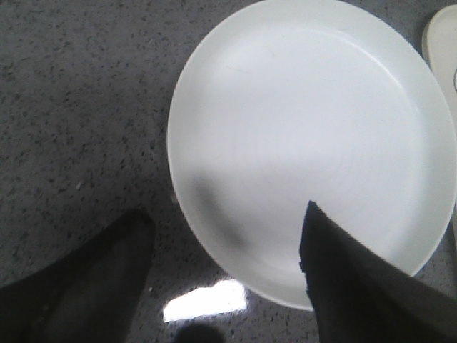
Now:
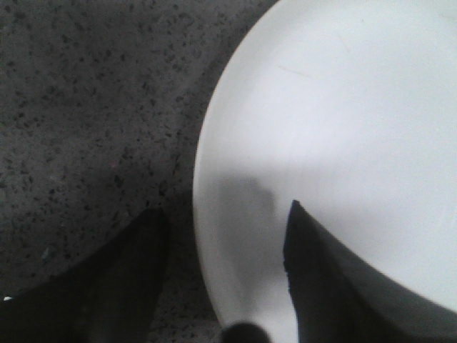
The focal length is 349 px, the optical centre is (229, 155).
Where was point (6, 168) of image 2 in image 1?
[57, 132]
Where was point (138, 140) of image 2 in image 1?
[136, 115]
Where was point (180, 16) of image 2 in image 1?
[161, 39]
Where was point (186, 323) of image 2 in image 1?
[170, 231]
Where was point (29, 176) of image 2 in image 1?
[70, 137]
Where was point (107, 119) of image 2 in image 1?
[117, 103]
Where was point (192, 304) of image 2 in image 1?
[174, 219]
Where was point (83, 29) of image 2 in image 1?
[102, 50]
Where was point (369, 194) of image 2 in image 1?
[297, 149]
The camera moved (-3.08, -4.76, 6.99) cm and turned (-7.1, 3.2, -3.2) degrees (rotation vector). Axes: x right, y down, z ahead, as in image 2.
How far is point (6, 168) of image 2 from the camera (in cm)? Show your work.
In image 1: (57, 132)
Lens distortion: small
Without the rotation = (57, 132) rotated by (7.1, -3.2, 3.2) degrees = (32, 76)
Shift in y = 76 − 168 = -92 px
Pixels from centre = 76 − 155 = -79 px
Depth = (focal length × move down − pixels from centre × move ahead) / shift = (349 × (-4.76) − (-79) × 6.99) / (-92) = (-1661.24 − (-552.21)) / (-92) = -1109.03 / (-92) = 12.1 cm
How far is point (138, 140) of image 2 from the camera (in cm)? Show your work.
In image 1: (136, 115)
Lens distortion: small
Without the rotation = (136, 115) rotated by (7.1, -3.2, 3.2) degrees = (116, 63)
Shift in y = 63 − 140 = -77 px
Pixels from centre = 63 − 155 = -92 px
Depth = (focal length × move down − pixels from centre × move ahead) / shift = (349 × (-4.76) − (-92) × 6.99) / (-77) = (-1661.24 − (-643.08)) / (-77) = -1018.16 / (-77) = 13.2 cm
